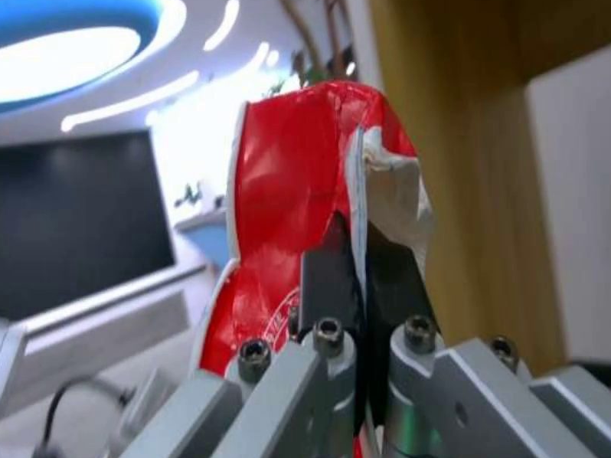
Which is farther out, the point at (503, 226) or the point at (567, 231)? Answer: point at (567, 231)
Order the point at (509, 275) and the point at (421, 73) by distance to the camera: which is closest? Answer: point at (421, 73)
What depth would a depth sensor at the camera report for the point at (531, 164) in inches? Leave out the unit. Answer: 23.0
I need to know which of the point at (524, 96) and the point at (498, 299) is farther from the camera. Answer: point at (524, 96)
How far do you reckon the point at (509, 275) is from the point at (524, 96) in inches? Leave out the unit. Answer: 9.3
